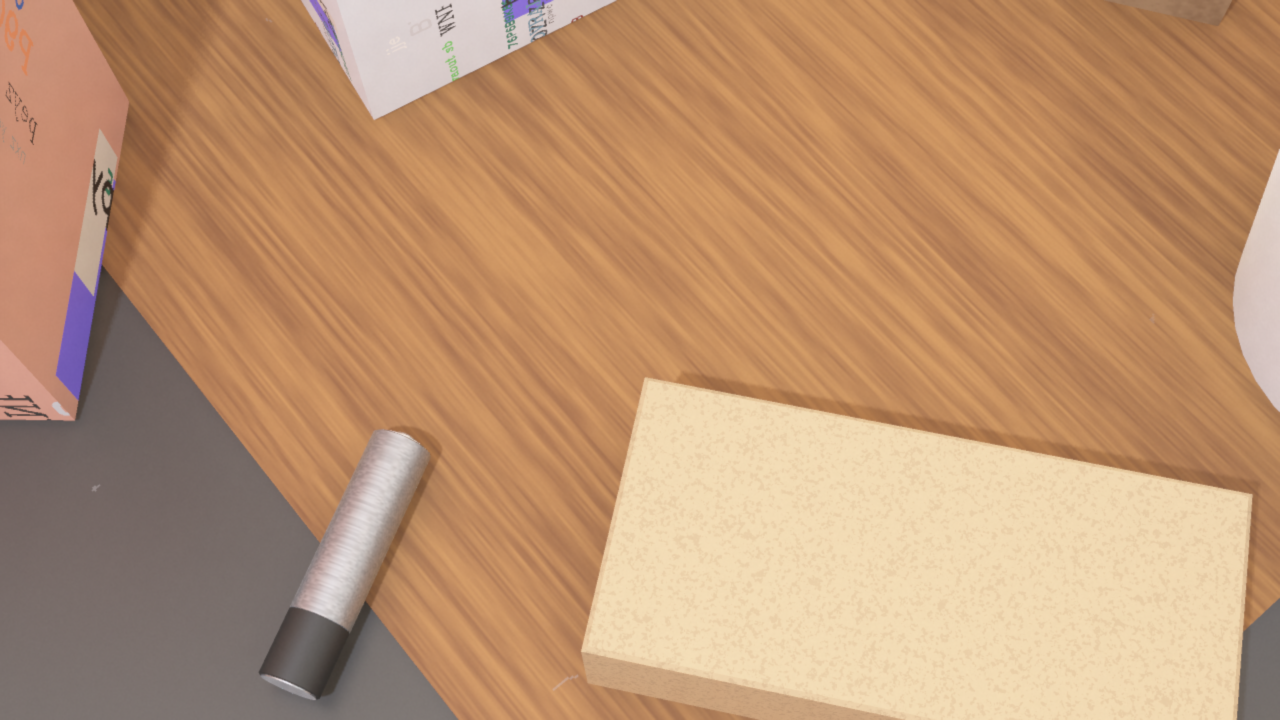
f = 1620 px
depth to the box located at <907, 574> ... 24.3 cm
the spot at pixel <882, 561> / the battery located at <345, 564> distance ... 8.5 cm
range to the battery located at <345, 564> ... 25.8 cm
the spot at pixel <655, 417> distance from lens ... 25.3 cm
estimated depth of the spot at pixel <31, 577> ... 27.0 cm
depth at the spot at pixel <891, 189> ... 29.5 cm
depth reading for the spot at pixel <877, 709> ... 23.5 cm
